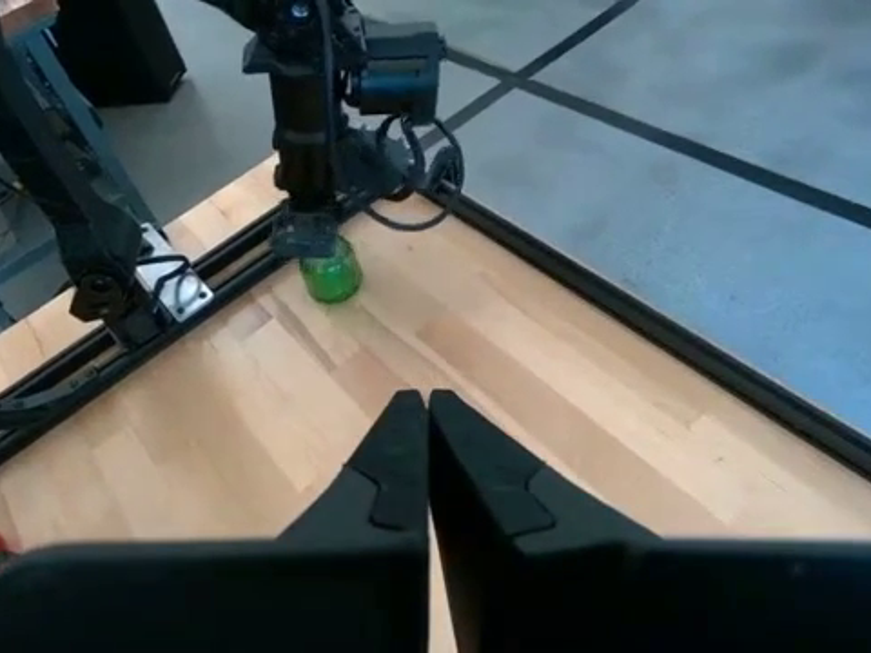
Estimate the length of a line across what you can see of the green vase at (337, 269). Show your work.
Actual size ≈ 5.9 cm
Edges: (307, 285), (356, 260)
Apparent size = √((356 - 307)² + (285 - 260)²) = 55 px
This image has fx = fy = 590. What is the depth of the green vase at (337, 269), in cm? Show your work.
Distance = focal length × actual size / apparent size = 590 × 5.9 / 55 = 63.3 cm
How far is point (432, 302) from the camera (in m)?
0.63
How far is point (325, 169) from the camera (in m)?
0.50
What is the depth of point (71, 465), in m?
0.61
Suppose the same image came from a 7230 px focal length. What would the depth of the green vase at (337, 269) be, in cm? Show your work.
Distance = focal length × actual size / apparent size = 7230 × 5.9 / 55 = 775.6 cm
